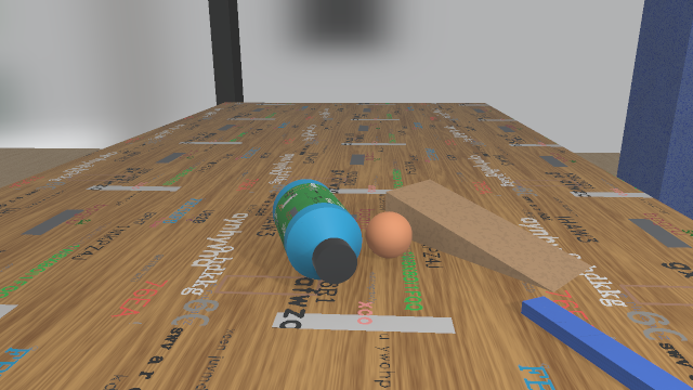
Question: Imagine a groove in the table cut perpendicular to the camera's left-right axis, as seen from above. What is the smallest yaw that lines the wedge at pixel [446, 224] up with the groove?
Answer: 42 deg

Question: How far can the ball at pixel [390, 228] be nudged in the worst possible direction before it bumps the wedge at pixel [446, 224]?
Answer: 2 cm

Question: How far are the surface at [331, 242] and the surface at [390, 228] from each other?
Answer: 8 cm

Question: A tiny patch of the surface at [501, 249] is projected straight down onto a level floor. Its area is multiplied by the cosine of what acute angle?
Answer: 13 deg

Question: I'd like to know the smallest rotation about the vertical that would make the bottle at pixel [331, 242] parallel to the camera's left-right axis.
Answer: 75 deg

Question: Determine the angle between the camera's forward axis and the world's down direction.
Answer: 73 deg

